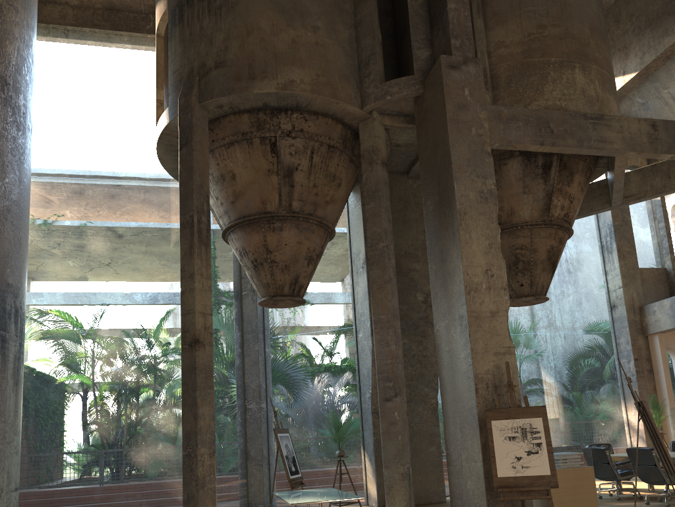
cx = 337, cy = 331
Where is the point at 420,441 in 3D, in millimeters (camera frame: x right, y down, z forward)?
(1569, 2071, 10986)

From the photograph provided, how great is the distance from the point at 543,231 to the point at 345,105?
427cm

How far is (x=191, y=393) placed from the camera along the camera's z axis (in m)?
7.87

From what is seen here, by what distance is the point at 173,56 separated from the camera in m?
9.20

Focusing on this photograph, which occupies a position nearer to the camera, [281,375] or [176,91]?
[176,91]

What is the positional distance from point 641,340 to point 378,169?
8845 millimetres

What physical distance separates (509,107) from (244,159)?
14.1 ft

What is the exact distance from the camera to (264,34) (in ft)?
28.4

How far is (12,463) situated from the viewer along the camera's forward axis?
7.84 m

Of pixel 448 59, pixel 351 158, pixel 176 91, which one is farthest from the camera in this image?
pixel 351 158

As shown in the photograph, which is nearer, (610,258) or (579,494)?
(579,494)

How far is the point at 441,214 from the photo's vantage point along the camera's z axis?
8150 millimetres

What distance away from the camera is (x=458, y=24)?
8.27 meters

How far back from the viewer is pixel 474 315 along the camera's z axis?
293 inches

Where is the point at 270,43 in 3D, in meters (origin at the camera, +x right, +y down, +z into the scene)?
(-1.00, -4.29, 8.62)

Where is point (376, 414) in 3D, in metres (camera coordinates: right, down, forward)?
(0.74, 1.54, 10.89)

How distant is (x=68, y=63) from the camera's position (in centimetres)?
2570

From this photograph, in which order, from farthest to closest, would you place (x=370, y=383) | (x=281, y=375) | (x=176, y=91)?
(x=281, y=375) → (x=370, y=383) → (x=176, y=91)

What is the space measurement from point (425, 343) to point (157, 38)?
7.26m

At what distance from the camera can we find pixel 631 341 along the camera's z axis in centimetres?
1407

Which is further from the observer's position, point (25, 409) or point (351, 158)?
point (25, 409)

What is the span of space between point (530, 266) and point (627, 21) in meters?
7.93

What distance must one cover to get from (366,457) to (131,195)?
41.1 meters
